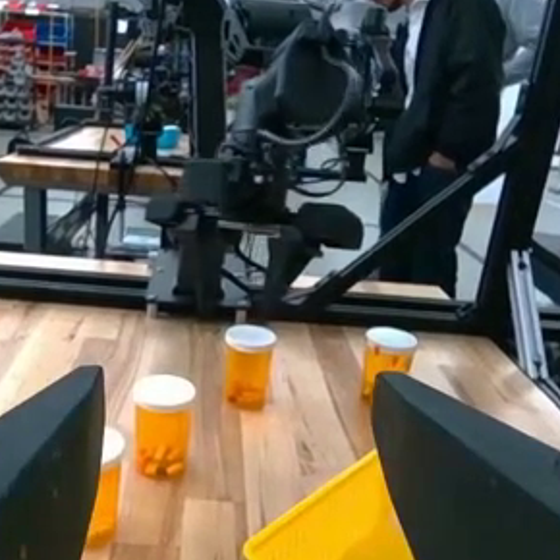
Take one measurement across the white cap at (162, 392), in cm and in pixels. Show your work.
Real span ≈ 4.4 cm
Edge pixels: (134, 392), (196, 392)
Span in pixels = 196 − 134 = 62 px
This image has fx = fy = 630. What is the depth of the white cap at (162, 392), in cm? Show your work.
Depth = focal length × real span ÷ span in pixels = 630 × 4.4 ÷ 62 = 44.7 cm
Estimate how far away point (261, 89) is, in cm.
49.2
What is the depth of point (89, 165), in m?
1.646
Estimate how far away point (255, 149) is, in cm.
50.9
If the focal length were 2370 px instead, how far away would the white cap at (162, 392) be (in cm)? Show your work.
Depth = focal length × real span ÷ span in pixels = 2370 × 4.4 ÷ 62 = 168.2 cm
